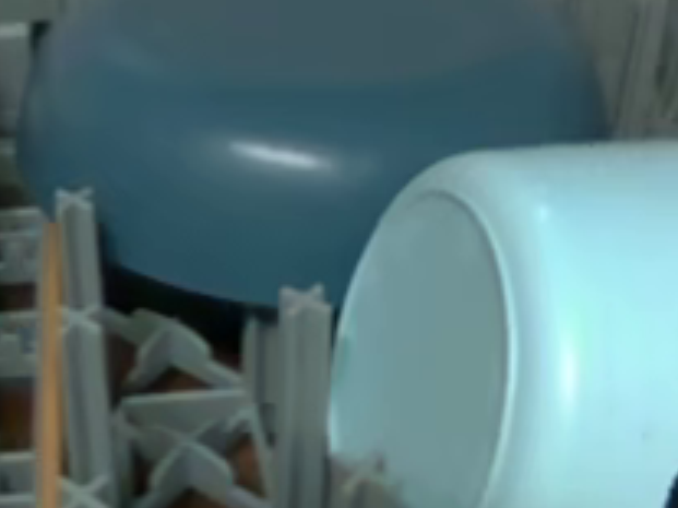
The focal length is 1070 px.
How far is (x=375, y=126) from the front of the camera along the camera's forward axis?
0.30 metres

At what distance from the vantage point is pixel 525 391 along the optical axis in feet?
0.64

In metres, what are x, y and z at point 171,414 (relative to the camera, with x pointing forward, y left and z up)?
(0.325, 0.052, -0.049)

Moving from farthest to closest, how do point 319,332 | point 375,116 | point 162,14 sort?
point 162,14, point 375,116, point 319,332

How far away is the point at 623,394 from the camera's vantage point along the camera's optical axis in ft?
0.63

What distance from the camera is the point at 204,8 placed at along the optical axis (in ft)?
1.12

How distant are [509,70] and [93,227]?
0.13m

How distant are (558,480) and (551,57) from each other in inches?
7.03

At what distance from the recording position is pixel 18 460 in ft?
0.99

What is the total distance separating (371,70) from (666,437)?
15.4 centimetres

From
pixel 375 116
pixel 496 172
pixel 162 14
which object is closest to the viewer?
pixel 496 172

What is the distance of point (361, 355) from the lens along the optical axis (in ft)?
0.85

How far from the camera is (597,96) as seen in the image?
1.148ft

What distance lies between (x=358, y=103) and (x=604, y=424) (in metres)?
0.14

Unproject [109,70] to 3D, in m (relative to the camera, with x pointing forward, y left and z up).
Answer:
(0.314, 0.069, 0.056)

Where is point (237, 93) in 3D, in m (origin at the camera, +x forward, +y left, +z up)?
(0.302, 0.029, 0.046)

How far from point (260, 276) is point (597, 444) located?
0.12 metres

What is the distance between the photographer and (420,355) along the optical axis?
23.1 centimetres

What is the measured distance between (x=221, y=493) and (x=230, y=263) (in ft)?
0.21

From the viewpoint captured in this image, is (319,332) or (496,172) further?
(319,332)

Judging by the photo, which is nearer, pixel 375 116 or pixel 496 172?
pixel 496 172

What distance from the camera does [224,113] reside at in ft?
0.98
